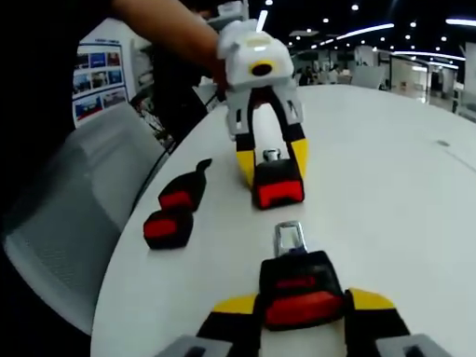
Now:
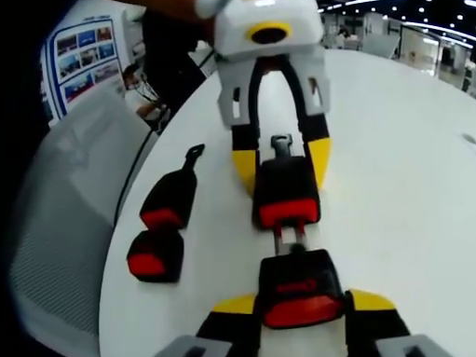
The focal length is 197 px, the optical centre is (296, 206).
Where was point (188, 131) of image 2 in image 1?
[197, 151]
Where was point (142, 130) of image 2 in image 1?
[156, 148]
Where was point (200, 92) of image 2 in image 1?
[206, 120]
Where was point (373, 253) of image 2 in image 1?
[346, 218]
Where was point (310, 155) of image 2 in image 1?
[294, 153]
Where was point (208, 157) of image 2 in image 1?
[215, 167]
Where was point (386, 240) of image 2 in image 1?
[358, 210]
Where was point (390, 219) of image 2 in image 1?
[362, 197]
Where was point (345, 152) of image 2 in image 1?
[326, 158]
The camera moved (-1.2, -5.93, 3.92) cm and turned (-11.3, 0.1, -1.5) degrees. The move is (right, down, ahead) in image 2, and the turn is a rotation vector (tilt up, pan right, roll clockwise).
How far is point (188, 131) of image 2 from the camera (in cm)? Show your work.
Same point in image 1: (197, 151)
Lens distortion: too large to triangulate
Estimated depth ≈ 31.7 cm
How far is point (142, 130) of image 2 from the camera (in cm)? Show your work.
Same point in image 1: (156, 148)
Lens distortion: too large to triangulate
Estimated depth ≈ 29.5 cm
